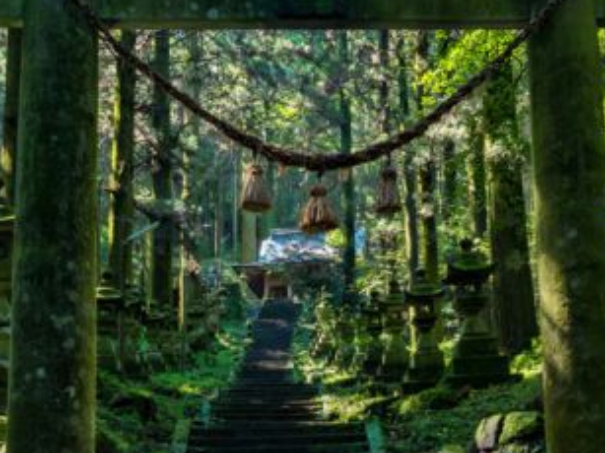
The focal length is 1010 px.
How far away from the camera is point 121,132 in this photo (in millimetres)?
19423

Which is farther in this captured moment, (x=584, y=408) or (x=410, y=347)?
(x=410, y=347)

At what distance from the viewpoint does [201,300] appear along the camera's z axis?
29.4 m

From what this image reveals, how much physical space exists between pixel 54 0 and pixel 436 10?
2575 mm

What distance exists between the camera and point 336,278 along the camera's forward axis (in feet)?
146

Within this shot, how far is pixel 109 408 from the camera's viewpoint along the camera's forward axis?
11626mm

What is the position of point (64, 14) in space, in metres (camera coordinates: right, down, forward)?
(-1.57, -1.40, 6.58)

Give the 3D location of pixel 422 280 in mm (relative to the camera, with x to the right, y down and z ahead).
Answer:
(1848, 833, 15590)

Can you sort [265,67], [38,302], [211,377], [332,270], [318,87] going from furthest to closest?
[332,270] > [318,87] > [265,67] > [211,377] > [38,302]

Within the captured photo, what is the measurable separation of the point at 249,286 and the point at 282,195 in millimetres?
12718

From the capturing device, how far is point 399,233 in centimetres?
3034

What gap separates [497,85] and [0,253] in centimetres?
780

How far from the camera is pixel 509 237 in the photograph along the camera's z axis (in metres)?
15.3

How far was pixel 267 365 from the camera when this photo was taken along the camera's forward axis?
1003 inches

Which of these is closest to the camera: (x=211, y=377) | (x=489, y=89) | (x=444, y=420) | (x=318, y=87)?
(x=444, y=420)

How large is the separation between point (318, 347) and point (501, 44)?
15419 mm

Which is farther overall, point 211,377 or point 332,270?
point 332,270

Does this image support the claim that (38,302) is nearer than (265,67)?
Yes

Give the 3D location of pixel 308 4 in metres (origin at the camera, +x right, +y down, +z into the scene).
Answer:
(0.04, -1.50, 6.78)

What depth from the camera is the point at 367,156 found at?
23.4ft

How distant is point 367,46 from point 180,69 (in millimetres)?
5434

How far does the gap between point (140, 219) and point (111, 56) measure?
10.0 meters

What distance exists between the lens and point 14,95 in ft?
40.7
